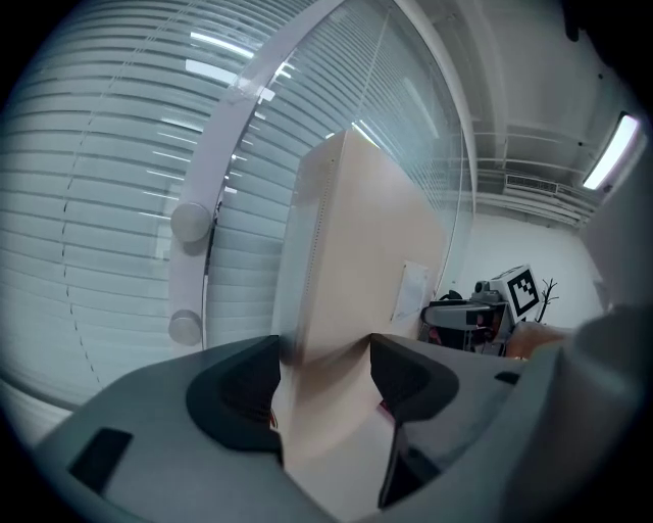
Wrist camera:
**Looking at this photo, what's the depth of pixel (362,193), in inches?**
approx. 2.9 in

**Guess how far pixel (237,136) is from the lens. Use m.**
approx. 0.106 m

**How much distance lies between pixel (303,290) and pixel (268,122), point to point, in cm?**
approx. 19.8 cm

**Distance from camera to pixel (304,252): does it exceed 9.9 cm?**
nope

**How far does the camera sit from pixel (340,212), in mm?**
approx. 67 mm

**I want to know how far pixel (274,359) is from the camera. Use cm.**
approx. 7.6 cm

